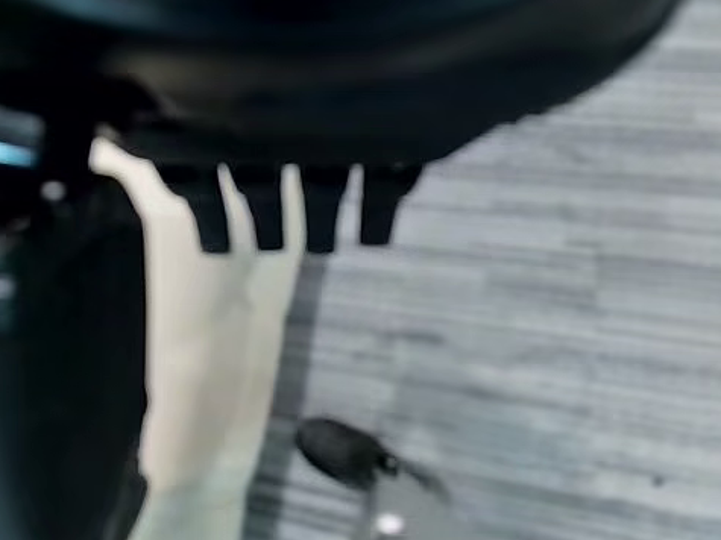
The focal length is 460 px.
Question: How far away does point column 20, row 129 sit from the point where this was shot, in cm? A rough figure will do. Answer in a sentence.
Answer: In this image, the depth of point column 20, row 129 is roughly 6 cm.

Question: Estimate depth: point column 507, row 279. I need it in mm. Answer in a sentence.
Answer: The camera sees point column 507, row 279 at a depth of 681 mm.

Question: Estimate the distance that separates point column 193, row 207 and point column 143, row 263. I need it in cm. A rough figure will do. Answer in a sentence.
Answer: The direct distance between point column 193, row 207 and point column 143, row 263 works out to 3 cm.

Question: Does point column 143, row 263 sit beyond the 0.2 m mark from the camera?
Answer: No.

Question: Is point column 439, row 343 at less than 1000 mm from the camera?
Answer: Yes.

